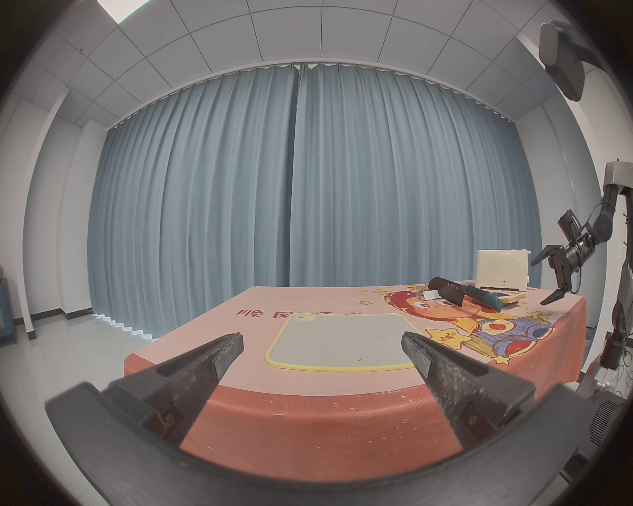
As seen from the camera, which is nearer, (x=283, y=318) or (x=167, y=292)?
(x=283, y=318)

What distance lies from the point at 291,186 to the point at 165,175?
4.159 ft

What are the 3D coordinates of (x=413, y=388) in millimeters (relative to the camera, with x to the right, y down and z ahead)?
(106, 150, 141)

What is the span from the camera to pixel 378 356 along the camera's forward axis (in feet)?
0.692

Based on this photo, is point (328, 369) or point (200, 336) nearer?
point (328, 369)

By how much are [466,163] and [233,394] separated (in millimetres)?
2053

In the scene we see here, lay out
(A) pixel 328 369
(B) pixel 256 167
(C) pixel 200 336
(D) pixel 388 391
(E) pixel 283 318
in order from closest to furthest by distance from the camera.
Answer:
(D) pixel 388 391, (A) pixel 328 369, (C) pixel 200 336, (E) pixel 283 318, (B) pixel 256 167

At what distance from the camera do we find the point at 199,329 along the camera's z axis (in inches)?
10.87

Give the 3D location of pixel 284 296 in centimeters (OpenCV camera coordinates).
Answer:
(-10.6, 14.9, 56.0)

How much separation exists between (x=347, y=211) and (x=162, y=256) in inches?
63.55

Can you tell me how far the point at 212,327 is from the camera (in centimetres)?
29.3

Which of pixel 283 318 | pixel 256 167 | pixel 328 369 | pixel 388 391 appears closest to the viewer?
pixel 388 391

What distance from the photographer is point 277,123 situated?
1.204 metres

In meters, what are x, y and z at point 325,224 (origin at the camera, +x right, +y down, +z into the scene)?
(0.067, -0.191, 1.193)

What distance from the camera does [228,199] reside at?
1.191 meters

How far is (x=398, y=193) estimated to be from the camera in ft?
3.921

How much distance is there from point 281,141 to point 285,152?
12.0 cm

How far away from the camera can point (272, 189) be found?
3.878 feet

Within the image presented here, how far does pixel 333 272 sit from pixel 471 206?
138.2 cm

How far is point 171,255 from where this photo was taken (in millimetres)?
1202

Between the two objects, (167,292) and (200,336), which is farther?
(167,292)

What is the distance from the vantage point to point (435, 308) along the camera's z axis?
385 mm

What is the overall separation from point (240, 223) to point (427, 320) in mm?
1234
